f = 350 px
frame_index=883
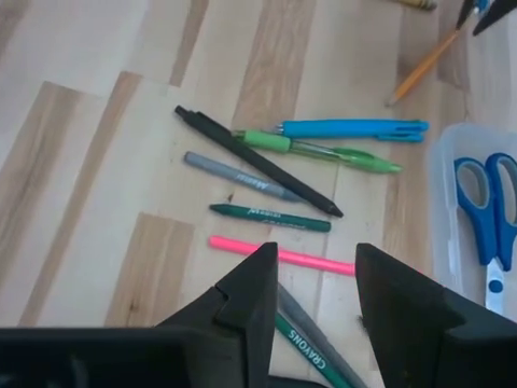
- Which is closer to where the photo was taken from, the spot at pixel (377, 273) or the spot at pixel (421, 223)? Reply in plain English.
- In the comparison between the spot at pixel (377, 273) and the spot at pixel (421, 223), the closer to the camera is the spot at pixel (377, 273).
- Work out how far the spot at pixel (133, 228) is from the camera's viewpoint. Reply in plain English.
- The image puts the spot at pixel (133, 228) at a depth of 23.5 cm.
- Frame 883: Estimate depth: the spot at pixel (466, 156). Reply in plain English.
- The spot at pixel (466, 156) appears at a camera distance of 28.9 cm.
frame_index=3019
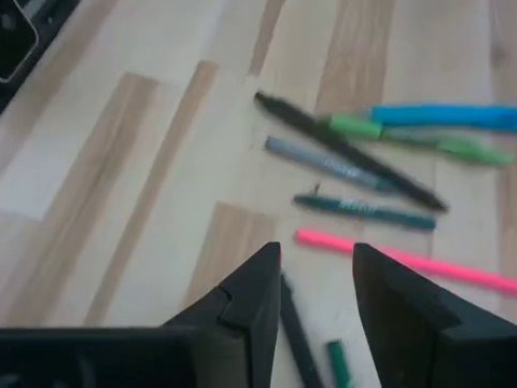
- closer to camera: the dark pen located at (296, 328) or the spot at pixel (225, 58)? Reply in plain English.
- Of the two, the dark pen located at (296, 328) and the spot at pixel (225, 58), the one nearest the camera is the dark pen located at (296, 328).
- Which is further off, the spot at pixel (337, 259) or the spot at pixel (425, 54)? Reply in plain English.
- Comparing the spot at pixel (337, 259) with the spot at pixel (425, 54), the object at greater depth is the spot at pixel (425, 54).
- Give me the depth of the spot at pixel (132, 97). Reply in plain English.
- In this image, the depth of the spot at pixel (132, 97) is roughly 23.6 cm.
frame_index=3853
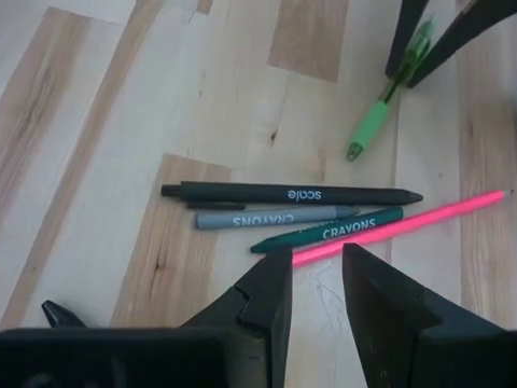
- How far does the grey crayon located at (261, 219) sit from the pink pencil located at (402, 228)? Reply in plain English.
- The distance separating the pink pencil located at (402, 228) and the grey crayon located at (261, 219) is roughly 8.1 cm.
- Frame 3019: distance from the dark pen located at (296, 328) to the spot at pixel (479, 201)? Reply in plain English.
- The direct distance between the dark pen located at (296, 328) and the spot at pixel (479, 201) works out to 14.9 cm.
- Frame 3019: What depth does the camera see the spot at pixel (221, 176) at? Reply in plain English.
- Measured from the camera, the spot at pixel (221, 176) is 21.7 cm away.
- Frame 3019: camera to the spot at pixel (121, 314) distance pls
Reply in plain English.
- The range from the camera to the spot at pixel (121, 314) is 18.2 cm.
